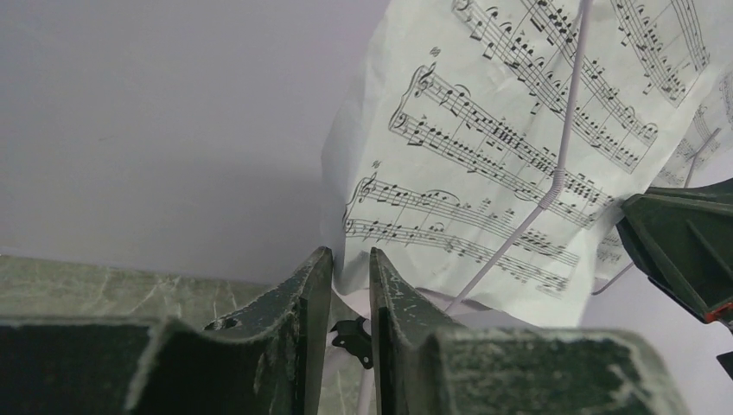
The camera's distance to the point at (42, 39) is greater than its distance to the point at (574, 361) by 34.5 cm.
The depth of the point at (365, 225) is 15.6 cm.
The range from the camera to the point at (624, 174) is 21.6 cm.
